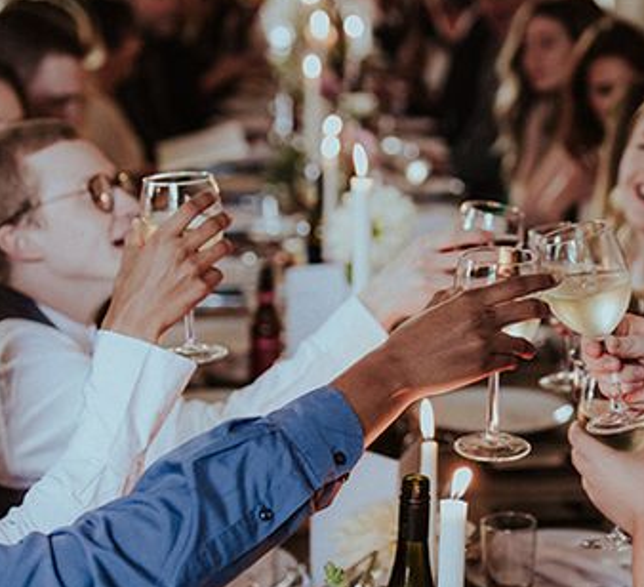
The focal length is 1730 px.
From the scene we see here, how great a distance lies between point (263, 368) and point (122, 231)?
2.35ft

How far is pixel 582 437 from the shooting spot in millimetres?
1849

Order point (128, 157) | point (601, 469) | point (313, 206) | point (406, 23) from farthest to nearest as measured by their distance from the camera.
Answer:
point (406, 23)
point (128, 157)
point (313, 206)
point (601, 469)

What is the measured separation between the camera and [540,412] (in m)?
3.10

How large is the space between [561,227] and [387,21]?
8.28 m

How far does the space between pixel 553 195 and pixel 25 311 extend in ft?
8.38

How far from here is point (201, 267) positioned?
1.96 metres

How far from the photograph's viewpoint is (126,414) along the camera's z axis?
1912 millimetres

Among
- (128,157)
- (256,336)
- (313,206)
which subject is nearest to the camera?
(256,336)

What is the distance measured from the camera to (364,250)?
8.70 ft

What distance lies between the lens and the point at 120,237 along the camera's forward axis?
2601mm

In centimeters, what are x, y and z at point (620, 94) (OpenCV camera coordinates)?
(69, -46, 396)

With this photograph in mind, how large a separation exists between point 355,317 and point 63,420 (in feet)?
1.84

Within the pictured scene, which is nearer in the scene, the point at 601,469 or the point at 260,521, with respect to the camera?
the point at 260,521

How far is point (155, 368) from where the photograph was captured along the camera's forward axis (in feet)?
6.29

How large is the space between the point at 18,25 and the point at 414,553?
9.14 feet

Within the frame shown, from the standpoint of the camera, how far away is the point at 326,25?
467cm

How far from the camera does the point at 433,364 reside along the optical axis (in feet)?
5.49

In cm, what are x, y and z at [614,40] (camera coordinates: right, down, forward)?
(76, -66, 446)

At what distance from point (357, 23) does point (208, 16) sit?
2.95m

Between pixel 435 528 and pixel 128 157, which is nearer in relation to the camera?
pixel 435 528

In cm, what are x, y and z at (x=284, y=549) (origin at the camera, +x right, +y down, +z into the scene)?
(-5, 36, 242)
